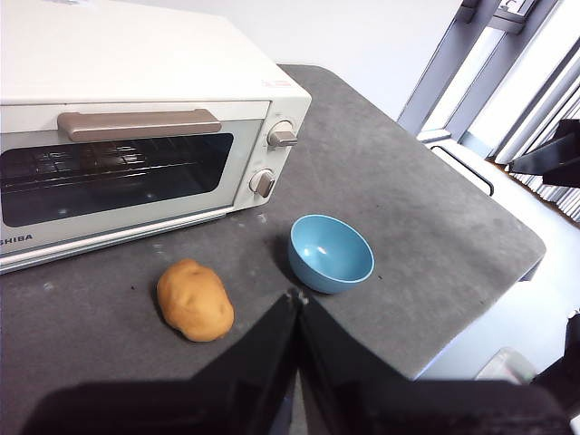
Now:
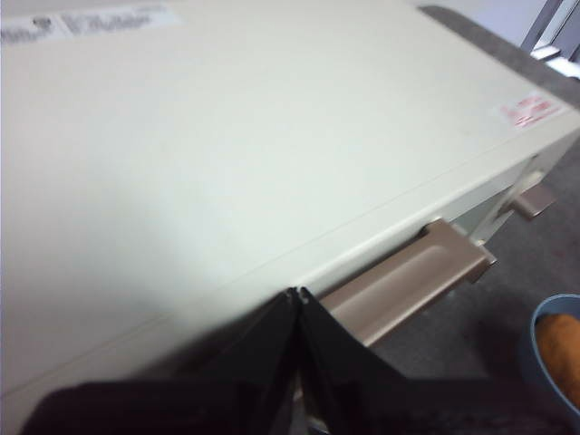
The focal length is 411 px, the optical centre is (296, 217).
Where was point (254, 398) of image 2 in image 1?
on the gripper
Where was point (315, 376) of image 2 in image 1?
on the gripper
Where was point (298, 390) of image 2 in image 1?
on the gripper
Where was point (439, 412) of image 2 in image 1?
on the gripper
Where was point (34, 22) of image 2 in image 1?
out of view
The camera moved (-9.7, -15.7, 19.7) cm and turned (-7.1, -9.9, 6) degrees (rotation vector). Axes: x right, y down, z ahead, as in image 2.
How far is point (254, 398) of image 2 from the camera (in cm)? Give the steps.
Match in image 1: it moves with the camera, so can't triangulate
Estimated depth ≈ 6.8 cm
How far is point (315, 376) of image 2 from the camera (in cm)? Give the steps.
Match in image 1: it moves with the camera, so can't triangulate
Estimated depth ≈ 8.9 cm
